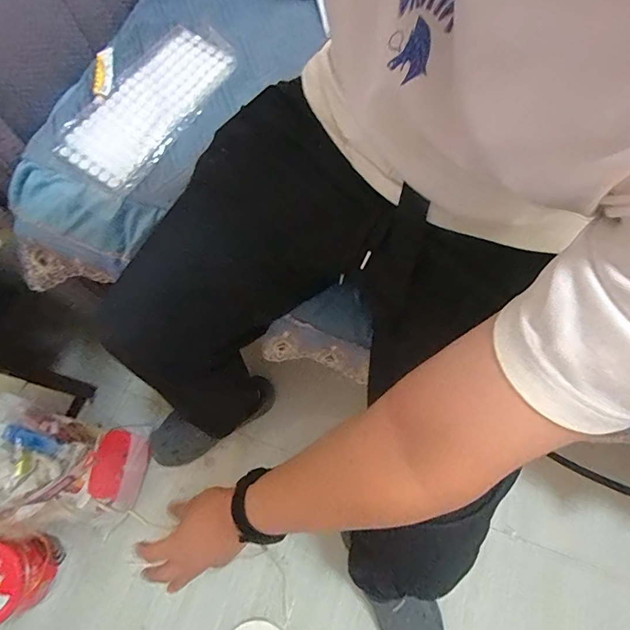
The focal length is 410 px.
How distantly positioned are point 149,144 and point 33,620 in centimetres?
89.9

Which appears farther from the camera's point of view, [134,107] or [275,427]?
[275,427]

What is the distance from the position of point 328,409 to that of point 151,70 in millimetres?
697

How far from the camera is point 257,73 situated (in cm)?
63.4

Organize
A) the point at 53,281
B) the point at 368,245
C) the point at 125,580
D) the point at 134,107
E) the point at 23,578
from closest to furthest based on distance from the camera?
the point at 368,245, the point at 134,107, the point at 53,281, the point at 23,578, the point at 125,580

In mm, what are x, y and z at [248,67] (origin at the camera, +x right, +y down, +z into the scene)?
(-105, -387, 631)

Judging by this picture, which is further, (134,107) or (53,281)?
(53,281)

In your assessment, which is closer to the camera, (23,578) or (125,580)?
(23,578)

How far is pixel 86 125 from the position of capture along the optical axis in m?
0.57

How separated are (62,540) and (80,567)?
63mm

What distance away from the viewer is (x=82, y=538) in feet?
2.72

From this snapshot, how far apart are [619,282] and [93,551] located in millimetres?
988

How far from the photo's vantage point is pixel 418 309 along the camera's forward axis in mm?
512

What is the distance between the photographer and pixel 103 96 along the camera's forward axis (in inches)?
23.17

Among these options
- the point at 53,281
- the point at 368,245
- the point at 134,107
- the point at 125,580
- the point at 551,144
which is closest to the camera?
the point at 551,144

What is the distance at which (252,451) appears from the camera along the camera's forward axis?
0.90m

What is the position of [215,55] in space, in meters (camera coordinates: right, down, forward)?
(-0.155, -0.401, 0.623)

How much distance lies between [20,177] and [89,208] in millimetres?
111

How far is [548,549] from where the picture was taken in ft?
2.67

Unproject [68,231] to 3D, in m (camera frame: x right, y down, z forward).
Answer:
(-0.343, -0.117, 0.567)

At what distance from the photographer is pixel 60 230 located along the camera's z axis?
56.6cm

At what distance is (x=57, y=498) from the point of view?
0.71 m

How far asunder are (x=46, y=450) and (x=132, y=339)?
0.23 meters
